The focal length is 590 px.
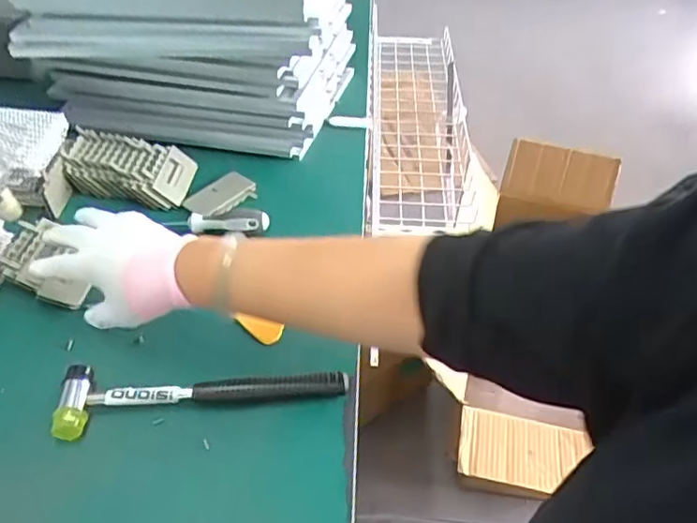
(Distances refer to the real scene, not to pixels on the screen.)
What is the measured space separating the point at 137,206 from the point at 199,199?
2.96 inches

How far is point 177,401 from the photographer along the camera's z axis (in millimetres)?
509

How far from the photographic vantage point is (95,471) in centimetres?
47.4

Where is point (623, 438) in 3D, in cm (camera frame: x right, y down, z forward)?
(13.7, 8.8, 29.5)

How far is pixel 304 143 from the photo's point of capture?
786mm

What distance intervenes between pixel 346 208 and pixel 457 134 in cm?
33.0

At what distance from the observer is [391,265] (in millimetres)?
450

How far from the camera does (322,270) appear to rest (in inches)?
18.64

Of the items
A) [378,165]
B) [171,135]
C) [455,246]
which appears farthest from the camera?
[378,165]

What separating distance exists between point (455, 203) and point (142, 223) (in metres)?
0.693

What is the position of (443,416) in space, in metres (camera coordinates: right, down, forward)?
(0.197, 0.321, 1.225)

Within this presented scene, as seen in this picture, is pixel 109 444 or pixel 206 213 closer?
pixel 109 444

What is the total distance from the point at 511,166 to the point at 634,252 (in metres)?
1.110

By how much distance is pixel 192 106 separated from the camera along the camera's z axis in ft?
2.418

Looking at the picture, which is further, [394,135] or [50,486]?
[394,135]

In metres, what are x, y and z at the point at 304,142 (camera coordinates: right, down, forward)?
(-0.058, -0.158, 0.786)

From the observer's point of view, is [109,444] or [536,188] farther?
[536,188]

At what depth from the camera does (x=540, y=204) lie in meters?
1.460

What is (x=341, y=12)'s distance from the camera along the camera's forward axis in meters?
0.831

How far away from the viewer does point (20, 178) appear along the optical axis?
2.119ft

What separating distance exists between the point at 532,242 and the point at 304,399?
25.5 centimetres

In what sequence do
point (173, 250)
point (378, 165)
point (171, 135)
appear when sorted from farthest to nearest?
point (378, 165)
point (171, 135)
point (173, 250)

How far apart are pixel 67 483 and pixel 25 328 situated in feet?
0.551
